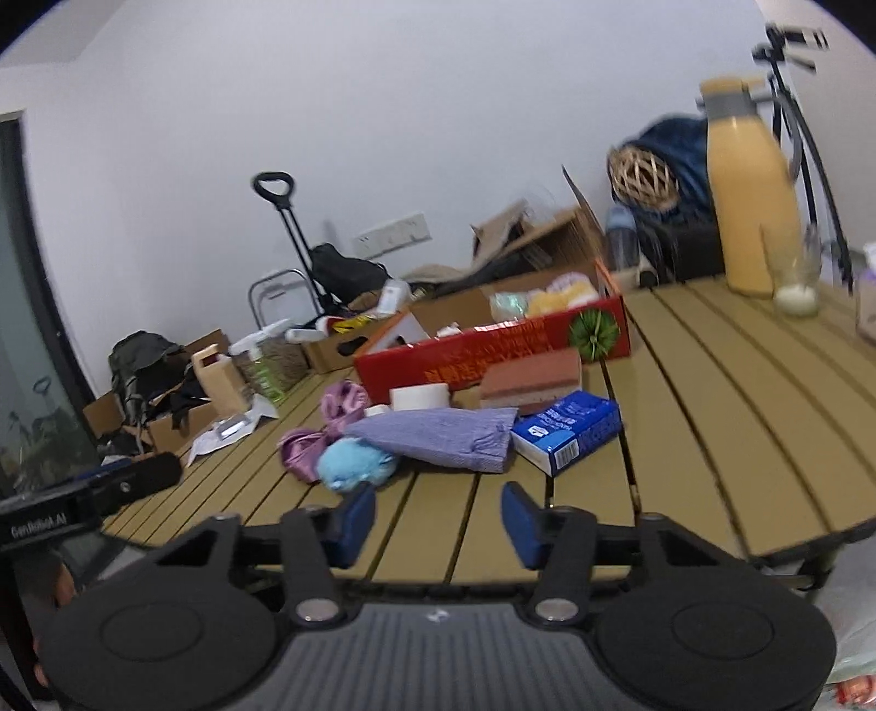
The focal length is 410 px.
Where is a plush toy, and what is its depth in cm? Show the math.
Position in the image: (353, 462)
Edge pixels: (343, 493), (367, 443)
Span in the image = √((367 - 343)² + (493 - 443)²) = 55 px
True span ≈ 5.0 cm
Depth = focal length × true span / span in the image = 410 × 5.0 / 55 = 37.3 cm
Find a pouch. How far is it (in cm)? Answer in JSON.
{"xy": [438, 435], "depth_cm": 33.0}
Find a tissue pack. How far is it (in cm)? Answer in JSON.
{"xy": [570, 432], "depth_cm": 28.7}
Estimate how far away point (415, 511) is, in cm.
30.7
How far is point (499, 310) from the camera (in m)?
0.584
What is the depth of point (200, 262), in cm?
140.7
